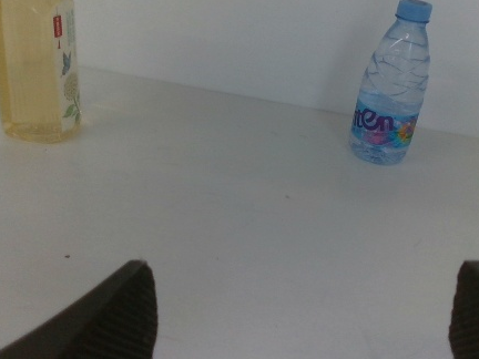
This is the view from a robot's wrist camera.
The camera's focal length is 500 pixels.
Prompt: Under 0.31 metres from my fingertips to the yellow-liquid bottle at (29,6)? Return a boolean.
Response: false

